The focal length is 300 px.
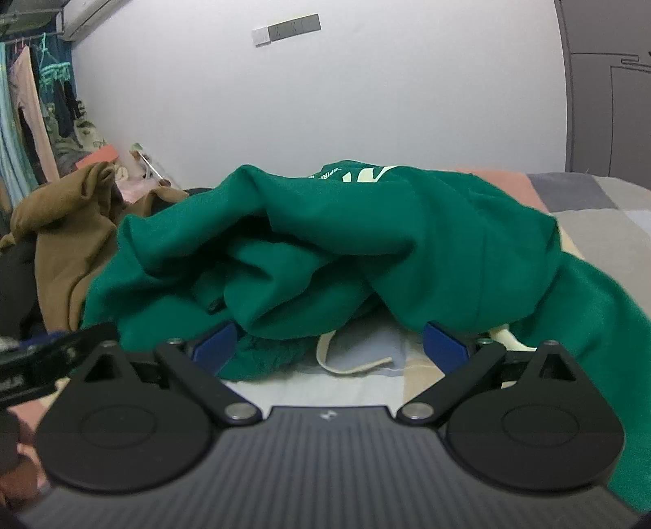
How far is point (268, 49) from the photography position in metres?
1.250

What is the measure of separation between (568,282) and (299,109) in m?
1.468

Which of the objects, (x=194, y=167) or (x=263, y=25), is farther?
(x=194, y=167)

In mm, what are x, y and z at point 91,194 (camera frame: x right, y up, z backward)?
(-428, 107, -407)

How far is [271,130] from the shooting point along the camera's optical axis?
150.5 cm

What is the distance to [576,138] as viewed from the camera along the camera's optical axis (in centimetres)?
107.3

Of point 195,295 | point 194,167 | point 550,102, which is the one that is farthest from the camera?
point 194,167

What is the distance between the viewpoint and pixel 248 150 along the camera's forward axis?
1.582 meters

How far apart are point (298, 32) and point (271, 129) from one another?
54.7 cm

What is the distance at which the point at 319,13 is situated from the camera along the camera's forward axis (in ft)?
3.654

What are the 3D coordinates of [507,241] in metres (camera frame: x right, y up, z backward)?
(0.157, 0.012, -0.233)

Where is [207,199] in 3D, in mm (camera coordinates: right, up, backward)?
(-109, 49, -250)

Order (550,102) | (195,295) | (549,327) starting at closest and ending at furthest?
(549,327), (195,295), (550,102)

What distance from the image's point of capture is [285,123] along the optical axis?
1.473 metres

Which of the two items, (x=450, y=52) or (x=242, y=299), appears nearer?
(x=242, y=299)

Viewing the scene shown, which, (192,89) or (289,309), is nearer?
(289,309)

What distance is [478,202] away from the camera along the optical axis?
0.897 feet

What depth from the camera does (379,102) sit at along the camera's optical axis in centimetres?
133.3

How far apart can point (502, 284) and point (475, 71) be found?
1420 millimetres

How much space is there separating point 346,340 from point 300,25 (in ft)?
4.946

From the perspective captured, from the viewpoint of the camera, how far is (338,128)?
1444mm

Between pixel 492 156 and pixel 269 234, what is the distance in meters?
1.510

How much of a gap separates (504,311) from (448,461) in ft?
0.635
